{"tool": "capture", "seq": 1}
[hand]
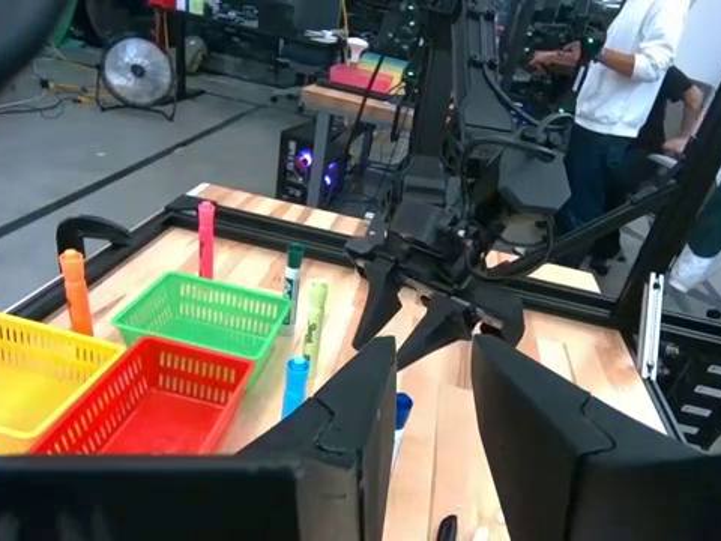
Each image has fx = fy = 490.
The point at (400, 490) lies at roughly 43.2 centimetres from the camera.
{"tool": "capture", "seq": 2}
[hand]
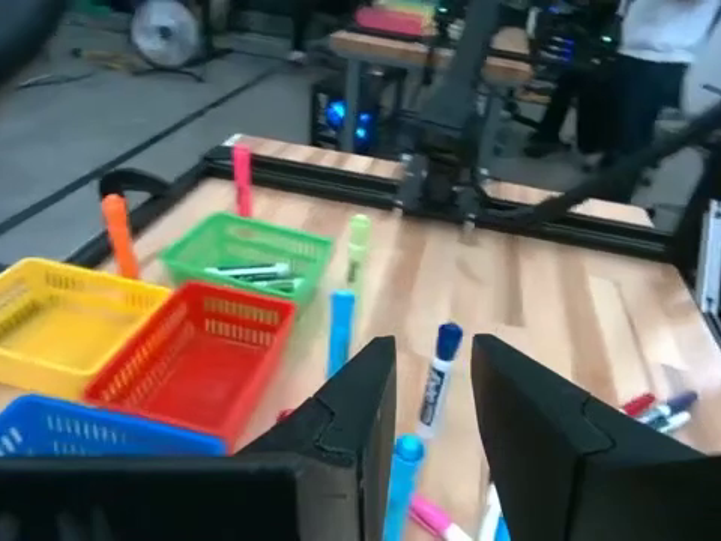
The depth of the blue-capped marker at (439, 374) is 36.5 centimetres.
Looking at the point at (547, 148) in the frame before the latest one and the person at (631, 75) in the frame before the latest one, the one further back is the person at (631, 75) in the frame before the latest one.
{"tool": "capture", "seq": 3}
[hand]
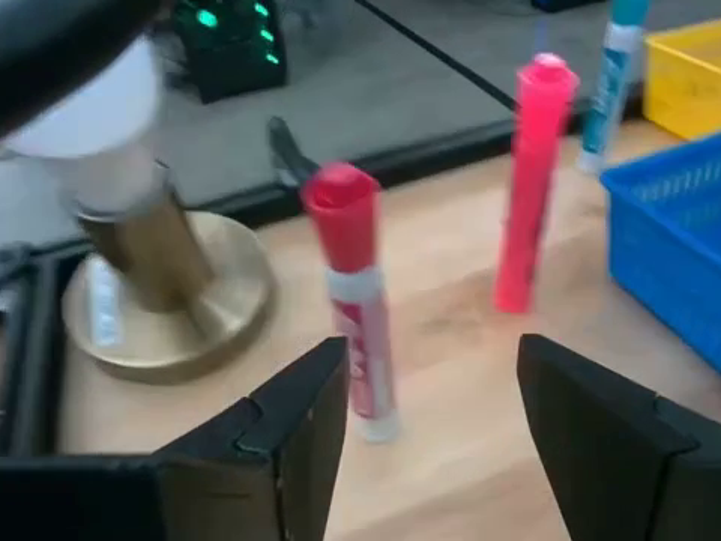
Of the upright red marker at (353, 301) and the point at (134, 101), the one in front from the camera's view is the upright red marker at (353, 301).
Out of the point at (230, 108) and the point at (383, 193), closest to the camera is the point at (383, 193).
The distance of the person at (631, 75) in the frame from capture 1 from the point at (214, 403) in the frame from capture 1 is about 190.1 centimetres.
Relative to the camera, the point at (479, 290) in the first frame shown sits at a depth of 39.9 centimetres.
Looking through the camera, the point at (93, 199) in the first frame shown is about 262.2 centimetres away.
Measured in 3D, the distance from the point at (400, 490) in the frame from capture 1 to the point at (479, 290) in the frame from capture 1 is 19.5 centimetres.
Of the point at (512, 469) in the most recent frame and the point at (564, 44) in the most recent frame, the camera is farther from the point at (564, 44) in the most recent frame.
